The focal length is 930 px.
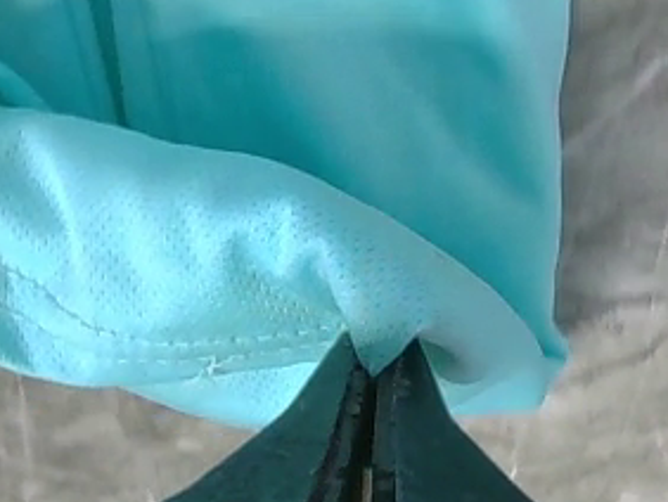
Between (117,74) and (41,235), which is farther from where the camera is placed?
(117,74)

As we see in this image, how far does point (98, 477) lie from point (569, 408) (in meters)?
0.155

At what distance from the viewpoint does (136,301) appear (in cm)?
15.1

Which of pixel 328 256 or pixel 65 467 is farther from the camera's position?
pixel 65 467

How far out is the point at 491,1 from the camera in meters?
0.185

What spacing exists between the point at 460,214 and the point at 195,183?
0.248ft

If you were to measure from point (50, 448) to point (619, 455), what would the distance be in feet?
0.584

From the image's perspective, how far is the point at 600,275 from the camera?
0.229 m

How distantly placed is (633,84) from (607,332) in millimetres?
69

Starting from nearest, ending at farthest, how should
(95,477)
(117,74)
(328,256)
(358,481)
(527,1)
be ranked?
1. (358,481)
2. (328,256)
3. (527,1)
4. (117,74)
5. (95,477)

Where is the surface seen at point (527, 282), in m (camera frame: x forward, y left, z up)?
(0.208, -0.044, -0.007)

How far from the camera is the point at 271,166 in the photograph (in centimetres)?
14.6

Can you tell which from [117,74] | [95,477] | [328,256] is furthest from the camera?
[95,477]

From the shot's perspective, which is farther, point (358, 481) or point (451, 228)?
point (451, 228)

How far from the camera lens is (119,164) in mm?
151

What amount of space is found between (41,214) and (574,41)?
11.6 centimetres

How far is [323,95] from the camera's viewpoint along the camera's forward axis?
202 millimetres

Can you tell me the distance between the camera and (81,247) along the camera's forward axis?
5.99 inches

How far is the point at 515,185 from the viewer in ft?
0.659

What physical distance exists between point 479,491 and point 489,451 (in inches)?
7.51

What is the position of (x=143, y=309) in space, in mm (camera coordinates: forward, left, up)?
(151, 30, -9)

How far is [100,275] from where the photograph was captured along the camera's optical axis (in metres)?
0.152

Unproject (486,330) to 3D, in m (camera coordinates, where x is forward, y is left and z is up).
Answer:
(0.148, -0.025, -0.013)
